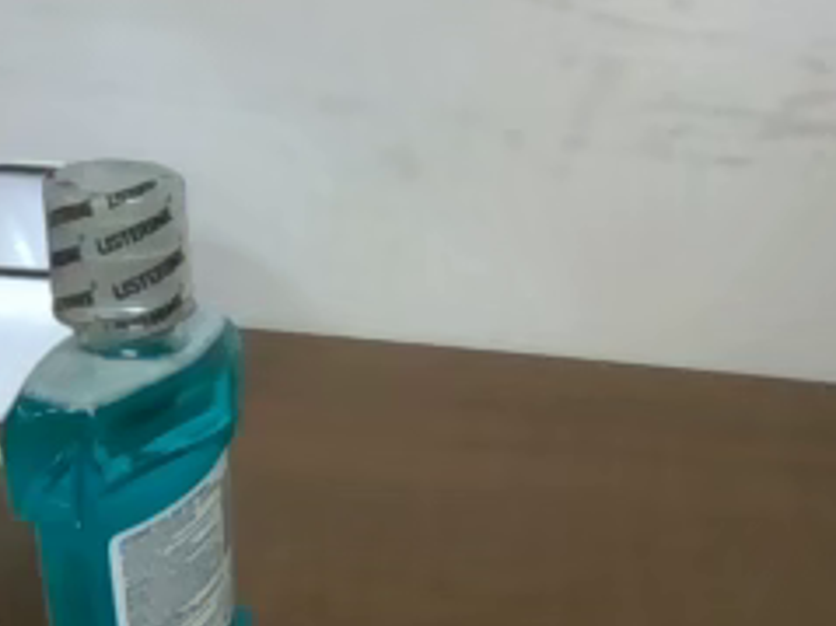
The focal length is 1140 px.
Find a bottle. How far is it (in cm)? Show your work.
Pixel: (127, 407)
Edge pixels: (13, 495), (226, 490)
Apparent span = √((226 - 13)² + (495 - 490)²) = 213 px
Real span ≈ 5.4 cm
Depth = focal length × real span / apparent span = 1140 × 5.4 / 213 = 28.9 cm
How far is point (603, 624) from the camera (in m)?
0.418
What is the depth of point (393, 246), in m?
0.611
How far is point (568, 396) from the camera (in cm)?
58.9
